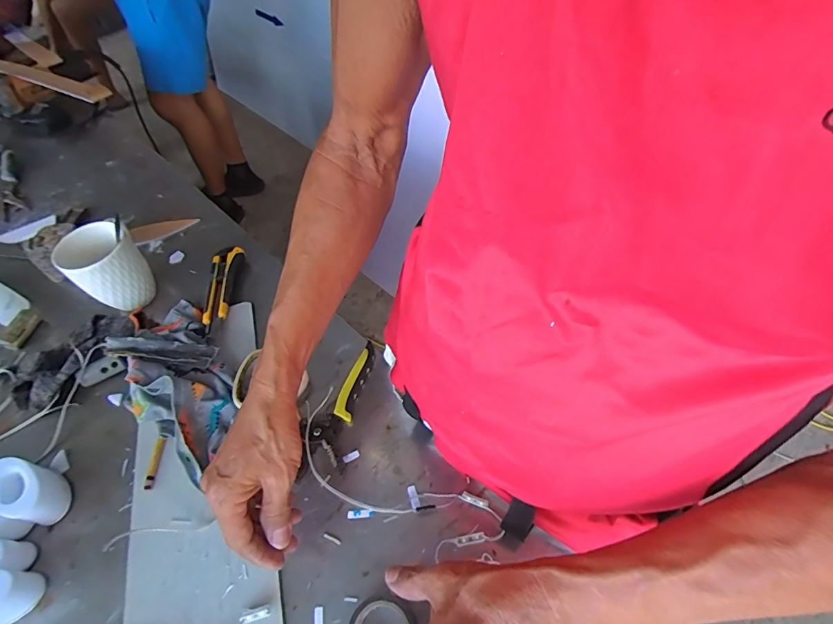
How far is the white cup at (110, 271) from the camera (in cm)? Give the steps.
Endpoints: (82, 225), (135, 311)
True size ≈ 13.4 cm
Size in the image = √((135 - 82)² + (311 - 225)²) = 101 px
Focal length ≈ 440 px
Depth = focal length × true size / size in the image = 440 × 13.4 / 101 = 58.4 cm
